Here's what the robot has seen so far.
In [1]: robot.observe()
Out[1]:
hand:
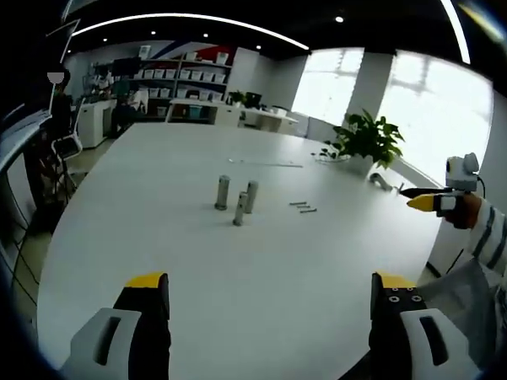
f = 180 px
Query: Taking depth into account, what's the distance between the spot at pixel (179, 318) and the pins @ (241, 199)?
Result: Close to 7.8 inches.
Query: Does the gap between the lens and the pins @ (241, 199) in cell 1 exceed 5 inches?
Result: Yep.
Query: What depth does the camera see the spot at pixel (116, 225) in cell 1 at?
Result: Approximately 9.2 inches.
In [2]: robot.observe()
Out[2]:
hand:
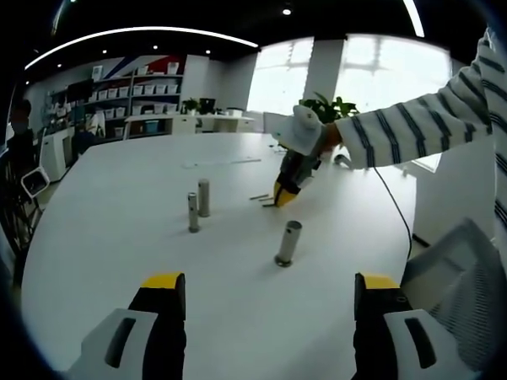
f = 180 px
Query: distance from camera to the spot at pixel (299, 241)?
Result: About 11.0 inches.
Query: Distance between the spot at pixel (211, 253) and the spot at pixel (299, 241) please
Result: I get 5.6 inches.
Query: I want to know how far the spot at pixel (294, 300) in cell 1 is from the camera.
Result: About 7.8 inches.
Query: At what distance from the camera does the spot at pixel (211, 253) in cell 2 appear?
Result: 9.2 inches.
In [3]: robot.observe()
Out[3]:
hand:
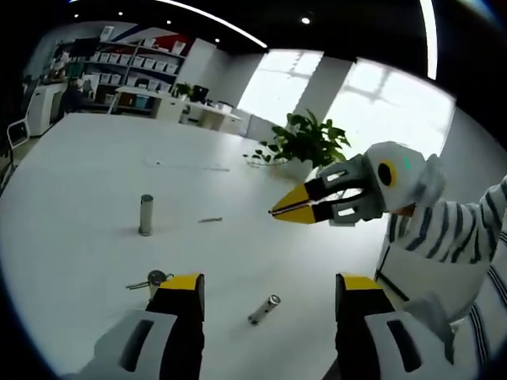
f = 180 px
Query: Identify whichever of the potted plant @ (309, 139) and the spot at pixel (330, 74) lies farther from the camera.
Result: That's the spot at pixel (330, 74).
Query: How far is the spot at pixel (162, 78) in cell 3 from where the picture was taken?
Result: Its depth is about 149.3 inches.
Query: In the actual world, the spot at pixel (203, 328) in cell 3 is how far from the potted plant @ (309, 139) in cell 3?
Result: Somewhere around 33.6 inches.
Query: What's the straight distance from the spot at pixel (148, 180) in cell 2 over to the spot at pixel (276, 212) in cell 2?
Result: About 13.0 inches.
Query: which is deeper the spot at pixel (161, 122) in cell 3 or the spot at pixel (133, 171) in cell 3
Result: It's the spot at pixel (161, 122) in cell 3.
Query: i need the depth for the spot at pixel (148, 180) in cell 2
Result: Around 15.9 inches.
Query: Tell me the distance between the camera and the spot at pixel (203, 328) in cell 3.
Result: Somewhere near 6.2 inches.
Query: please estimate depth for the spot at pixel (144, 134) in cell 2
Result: Its depth is about 165.3 inches.
